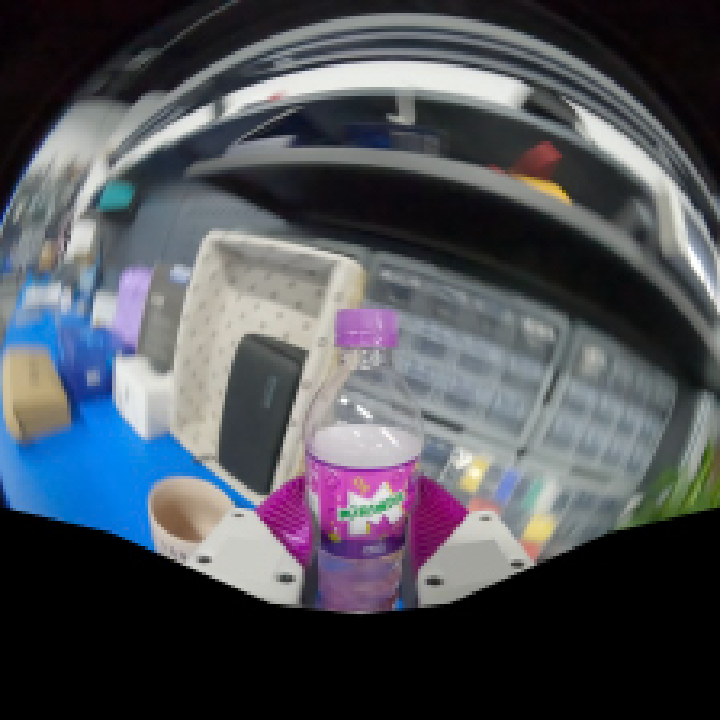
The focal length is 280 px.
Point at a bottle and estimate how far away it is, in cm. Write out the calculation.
Position in the image: (364, 429)
Edges: (306, 461), (416, 461)
Size in the image = 416 - 306 = 110 px
Physical size: about 4.2 cm
Depth = focal length * physical size / size in the image = 280 * 4.2 / 110 = 10.7 cm
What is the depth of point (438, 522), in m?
0.090
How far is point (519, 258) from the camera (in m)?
0.338
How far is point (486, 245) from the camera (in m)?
0.350
